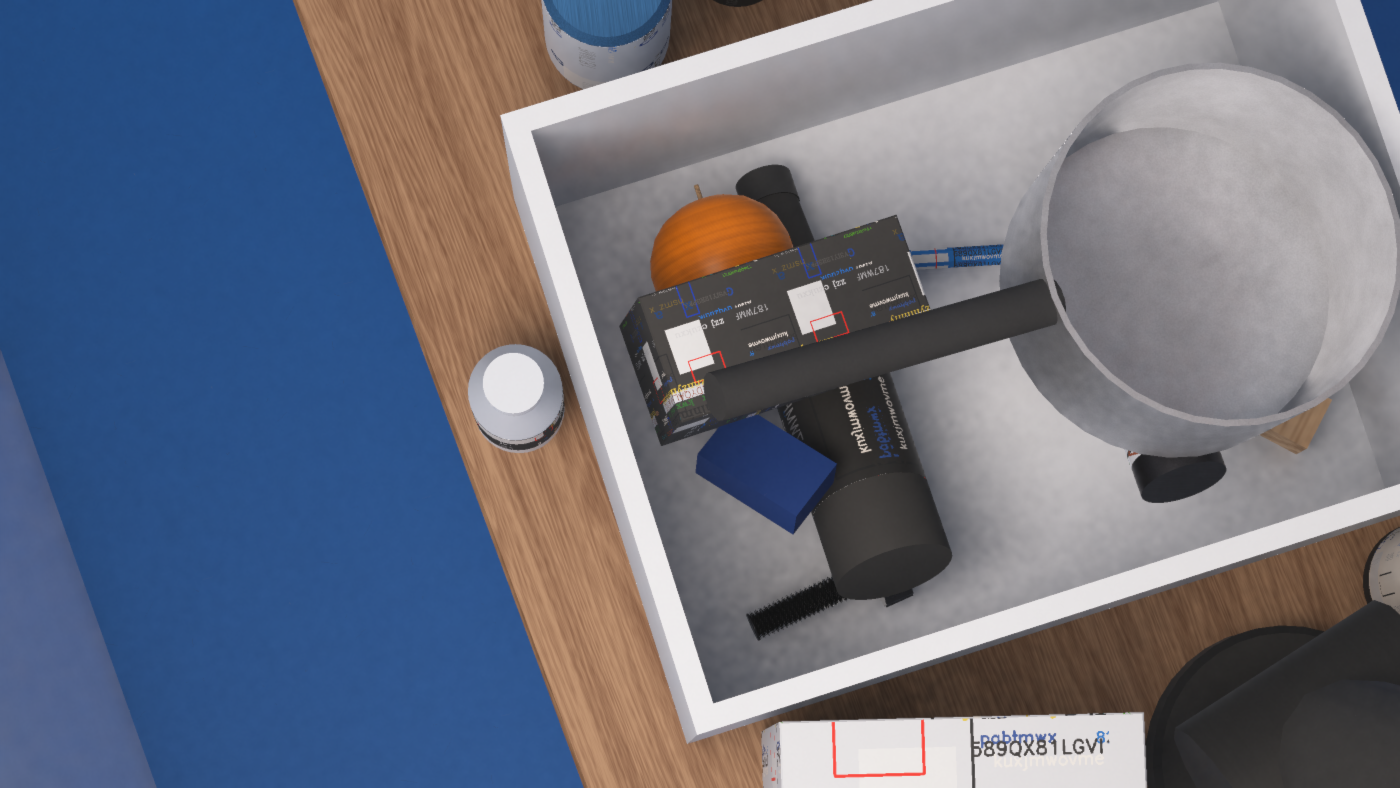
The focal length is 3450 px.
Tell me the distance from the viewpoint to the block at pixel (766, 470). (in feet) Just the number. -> 5.5
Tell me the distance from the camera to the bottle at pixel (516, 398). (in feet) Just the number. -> 5.6
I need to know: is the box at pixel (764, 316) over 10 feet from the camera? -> no
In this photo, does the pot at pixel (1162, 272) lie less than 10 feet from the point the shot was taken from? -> yes
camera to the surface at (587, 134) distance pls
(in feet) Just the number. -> 5.4
